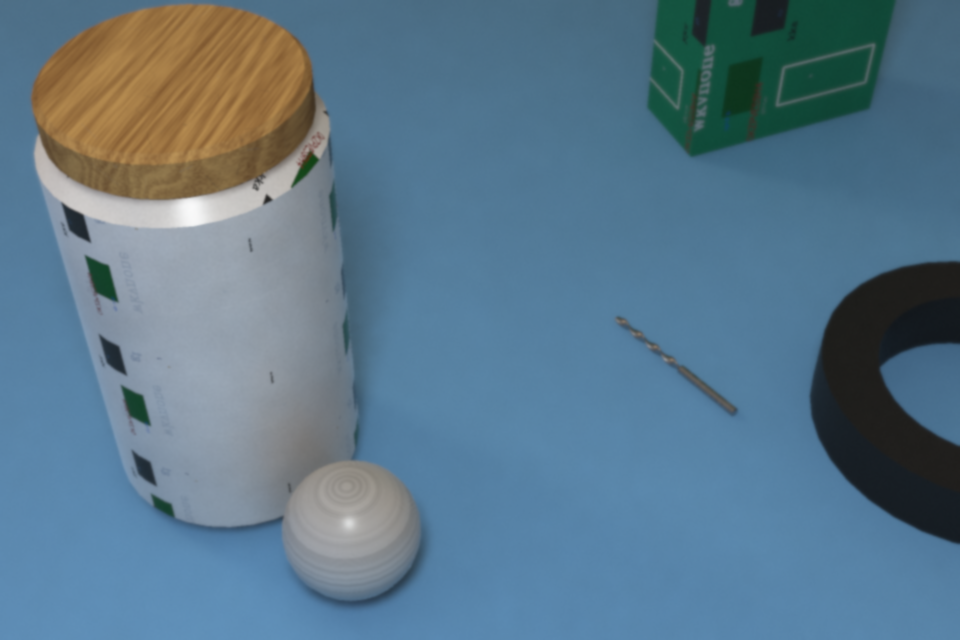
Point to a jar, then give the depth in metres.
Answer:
[202, 253], 0.353 metres

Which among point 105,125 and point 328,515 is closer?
point 105,125

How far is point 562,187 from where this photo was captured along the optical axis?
0.569 metres

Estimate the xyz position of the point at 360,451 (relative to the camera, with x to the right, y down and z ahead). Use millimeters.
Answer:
(-41, 46, 465)

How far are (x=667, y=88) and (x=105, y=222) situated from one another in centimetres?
30.7

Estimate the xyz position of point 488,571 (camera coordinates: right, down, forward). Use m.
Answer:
(0.003, 0.081, 0.429)

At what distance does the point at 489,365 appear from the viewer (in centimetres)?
49.4

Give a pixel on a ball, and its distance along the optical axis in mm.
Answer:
(351, 530), 393 mm

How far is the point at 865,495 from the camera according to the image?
44.9cm

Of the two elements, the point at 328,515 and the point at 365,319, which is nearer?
the point at 328,515

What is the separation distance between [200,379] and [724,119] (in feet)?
0.936

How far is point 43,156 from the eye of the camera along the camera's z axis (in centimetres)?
36.3

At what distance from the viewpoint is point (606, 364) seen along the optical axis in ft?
1.622

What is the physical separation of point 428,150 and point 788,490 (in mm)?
228

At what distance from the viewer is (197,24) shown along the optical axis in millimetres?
379

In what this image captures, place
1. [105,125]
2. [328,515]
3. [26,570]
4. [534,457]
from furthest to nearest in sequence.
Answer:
[534,457]
[26,570]
[328,515]
[105,125]

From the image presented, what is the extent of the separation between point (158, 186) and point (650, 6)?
0.393m

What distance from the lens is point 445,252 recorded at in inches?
21.24

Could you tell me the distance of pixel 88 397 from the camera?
0.483 meters
